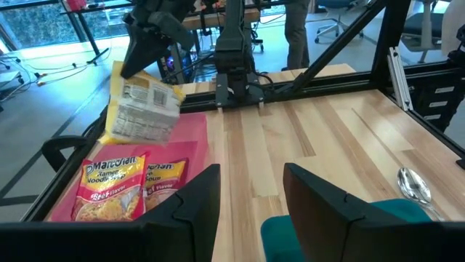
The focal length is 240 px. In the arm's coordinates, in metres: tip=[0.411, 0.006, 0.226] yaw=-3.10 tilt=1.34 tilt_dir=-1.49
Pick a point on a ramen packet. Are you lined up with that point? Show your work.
Ramen packet: at (119, 185)
Going straight down, the gripper lands: below the picture
Gap right in the picture ≈ -0.197 m
Gap up in the picture ≈ 0.156 m
Picture right, in the arm's axes = (cos(yaw), sin(yaw)) = (cos(-3.10), sin(-3.10)) = (-0.999, -0.042)
Picture up, in the arm's axes = (-sin(yaw), cos(yaw)) = (0.042, -0.999)
Move = gap right * picture right + gap up * picture up = -0.197 * (-0.999, -0.042) + 0.156 * (0.042, -0.999) = (0.203, -0.148) m
Goal = tip + move = (0.411, 0.006) + (0.203, -0.148) = (0.614, -0.142) m
Length of the move = sqrt(0.203^2 + (-0.148)^2) = 0.251 m
Lined up (within 0.02 m)? 0.251 >= 0.02, so no
